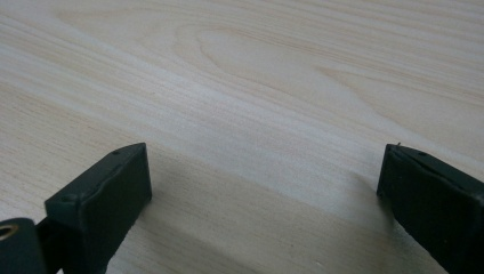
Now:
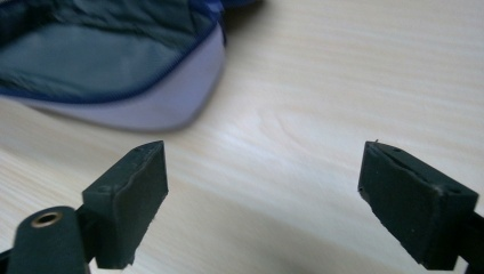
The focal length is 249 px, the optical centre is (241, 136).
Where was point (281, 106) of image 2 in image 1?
[203, 25]
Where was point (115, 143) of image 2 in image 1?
out of view
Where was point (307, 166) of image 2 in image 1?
[224, 90]
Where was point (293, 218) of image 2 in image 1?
[196, 150]
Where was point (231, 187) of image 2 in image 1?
[121, 114]
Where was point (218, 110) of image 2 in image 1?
[123, 26]
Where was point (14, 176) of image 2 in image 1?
out of view
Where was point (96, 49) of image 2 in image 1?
out of view
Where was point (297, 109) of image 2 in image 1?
[222, 28]
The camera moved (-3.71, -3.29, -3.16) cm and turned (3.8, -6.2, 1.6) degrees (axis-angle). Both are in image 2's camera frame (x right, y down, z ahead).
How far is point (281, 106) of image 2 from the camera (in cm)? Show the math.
Same point in image 1: (203, 25)
Lens distortion: small
Without the rotation = (203, 25) rotated by (-3.8, 6.2, -1.6) degrees = (228, 46)
Shift in y = 46 - 106 = -60 px
Pixels from centre = 46 - 136 = -90 px
Depth = (focal length * move down - pixels from centre * move ahead) / shift = (249 * (-3.29) - (-90) * (-3.16)) / (-60) = (-819.21 - 284.4) / (-60) = -1103.61 / (-60) = 18.4 cm
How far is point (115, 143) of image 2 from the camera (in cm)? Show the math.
Same point in image 1: out of view, so can't triangulate
Depth by eye: about 18.0 cm
